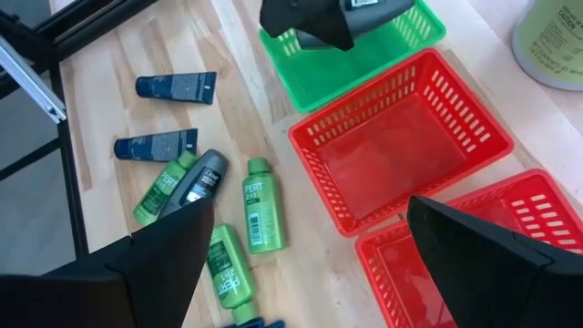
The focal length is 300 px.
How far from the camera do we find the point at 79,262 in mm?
62

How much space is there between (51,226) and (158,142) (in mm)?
1580

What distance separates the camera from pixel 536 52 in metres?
0.26

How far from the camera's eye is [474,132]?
259 millimetres

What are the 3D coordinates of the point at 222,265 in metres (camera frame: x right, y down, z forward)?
(-0.067, 0.103, 0.298)

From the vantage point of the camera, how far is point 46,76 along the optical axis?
473 mm

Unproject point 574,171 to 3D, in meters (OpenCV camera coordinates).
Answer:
(0.251, 0.008, 0.260)

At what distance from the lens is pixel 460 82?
24.8 centimetres

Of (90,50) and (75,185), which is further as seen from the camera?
(90,50)

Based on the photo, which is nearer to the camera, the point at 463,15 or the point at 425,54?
the point at 425,54

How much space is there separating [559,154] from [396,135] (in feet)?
0.46

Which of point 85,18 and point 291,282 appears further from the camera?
point 85,18

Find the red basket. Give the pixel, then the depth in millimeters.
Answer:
(401, 147), 303 millimeters

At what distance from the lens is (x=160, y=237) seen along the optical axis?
0.241ft

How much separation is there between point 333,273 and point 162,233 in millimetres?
248

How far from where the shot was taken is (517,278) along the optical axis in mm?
63

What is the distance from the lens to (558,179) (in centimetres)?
26.1

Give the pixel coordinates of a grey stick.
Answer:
[199,178]

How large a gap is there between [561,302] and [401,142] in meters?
0.26
